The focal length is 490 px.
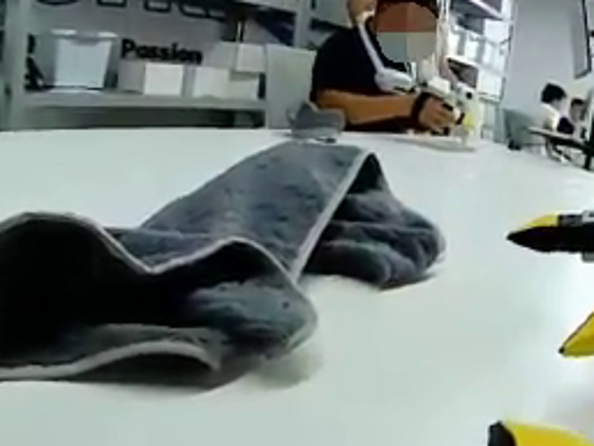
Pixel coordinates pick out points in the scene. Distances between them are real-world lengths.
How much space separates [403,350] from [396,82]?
4.462 ft

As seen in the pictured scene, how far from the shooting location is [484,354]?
1.070 ft

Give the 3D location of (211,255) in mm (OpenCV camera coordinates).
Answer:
(-50, 19, 283)

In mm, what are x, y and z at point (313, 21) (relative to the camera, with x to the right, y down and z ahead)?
(138, -1428, 3286)

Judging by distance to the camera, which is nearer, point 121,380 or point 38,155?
point 121,380

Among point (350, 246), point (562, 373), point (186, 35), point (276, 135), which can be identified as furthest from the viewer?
point (186, 35)

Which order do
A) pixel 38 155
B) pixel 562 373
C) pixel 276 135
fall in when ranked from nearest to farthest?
pixel 562 373, pixel 38 155, pixel 276 135

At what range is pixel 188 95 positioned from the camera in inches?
99.00

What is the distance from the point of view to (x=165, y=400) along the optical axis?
23.4cm

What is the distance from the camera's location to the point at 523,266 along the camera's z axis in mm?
523

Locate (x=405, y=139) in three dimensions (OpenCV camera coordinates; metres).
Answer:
(0.340, -0.255, 1.481)

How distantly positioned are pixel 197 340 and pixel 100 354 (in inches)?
2.03

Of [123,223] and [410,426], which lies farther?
[123,223]

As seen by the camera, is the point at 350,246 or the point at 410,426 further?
the point at 350,246

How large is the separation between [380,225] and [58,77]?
7.163ft

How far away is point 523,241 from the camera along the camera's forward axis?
382mm

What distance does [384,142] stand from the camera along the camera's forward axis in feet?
4.516

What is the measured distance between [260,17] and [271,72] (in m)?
1.765

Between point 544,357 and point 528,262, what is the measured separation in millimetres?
232

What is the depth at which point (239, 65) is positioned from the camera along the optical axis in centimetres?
272.6

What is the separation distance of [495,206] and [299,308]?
0.637 m

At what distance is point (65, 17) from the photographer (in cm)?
245.7

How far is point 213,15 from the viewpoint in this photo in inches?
128.86
